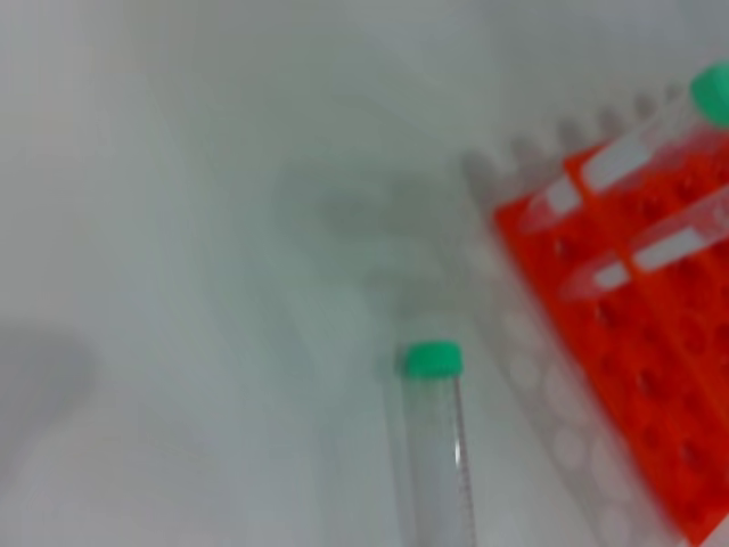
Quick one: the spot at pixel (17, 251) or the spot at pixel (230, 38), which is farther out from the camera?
the spot at pixel (230, 38)
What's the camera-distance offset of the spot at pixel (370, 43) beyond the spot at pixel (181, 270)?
3.5 in
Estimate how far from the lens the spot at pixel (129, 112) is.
10.0 in
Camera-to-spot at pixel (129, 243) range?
9.3 in
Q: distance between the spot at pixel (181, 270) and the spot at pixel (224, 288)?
0.6 in
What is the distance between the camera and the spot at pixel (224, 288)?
9.7 in
